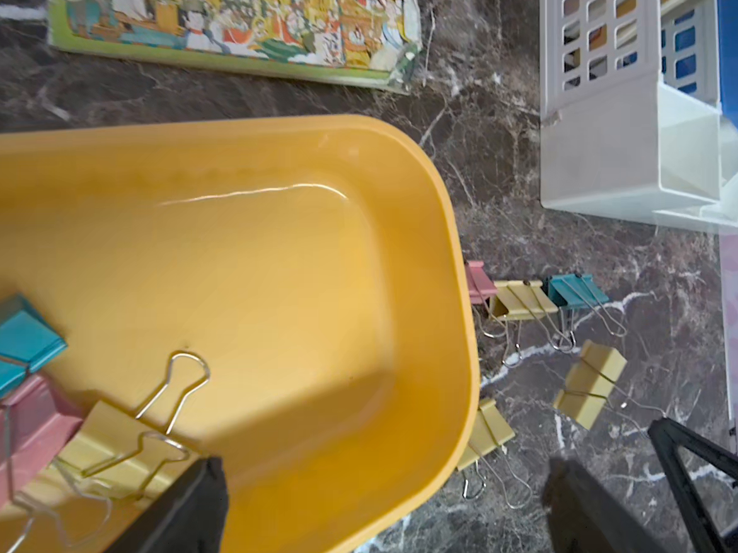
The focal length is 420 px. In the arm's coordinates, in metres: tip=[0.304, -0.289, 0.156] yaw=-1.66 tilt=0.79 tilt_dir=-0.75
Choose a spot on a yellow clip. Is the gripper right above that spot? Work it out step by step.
Yellow clip: pixel (594, 373)
Where the gripper would land: (239, 381)
Error right in the image ≈ 0.204 m
Error up in the image ≈ -0.006 m
Image right, in the arm's axes = (cos(yaw), sin(yaw)) = (cos(-1.66), sin(-1.66)) = (-0.089, -0.996)
Image up, in the arm's axes = (-sin(yaw), cos(yaw)) = (0.996, -0.089)
Move = error right * image right + error up * image up = 0.204 * (-0.089, -0.996) + (-0.006) * (0.996, -0.089) = (-0.024, -0.203) m
New position = tip + move = (0.304, -0.289) + (-0.024, -0.203) = (0.280, -0.492) m
Distance to move = sqrt((-0.024)^2 + (-0.203)^2) = 0.204 m
Lined up (within 0.02 m)? 0.204 >= 0.02, so no
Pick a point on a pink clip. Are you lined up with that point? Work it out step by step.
Pink clip: pixel (43, 417)
Where the gripper would land: (239, 381)
Error right in the image ≈ -0.075 m
Error up in the image ≈ -0.003 m
Image right, in the arm's axes = (cos(yaw), sin(yaw)) = (cos(-1.66), sin(-1.66)) = (-0.089, -0.996)
Image up, in the arm's axes = (-sin(yaw), cos(yaw)) = (0.996, -0.089)
Move = error right * image right + error up * image up = -0.075 * (-0.089, -0.996) + (-0.003) * (0.996, -0.089) = (0.004, 0.075) m
New position = tip + move = (0.304, -0.289) + (0.004, 0.075) = (0.308, -0.214) m
Distance to move = sqrt(0.004^2 + 0.075^2) = 0.075 m
Lined up (within 0.02 m)? 0.075 >= 0.02, so no
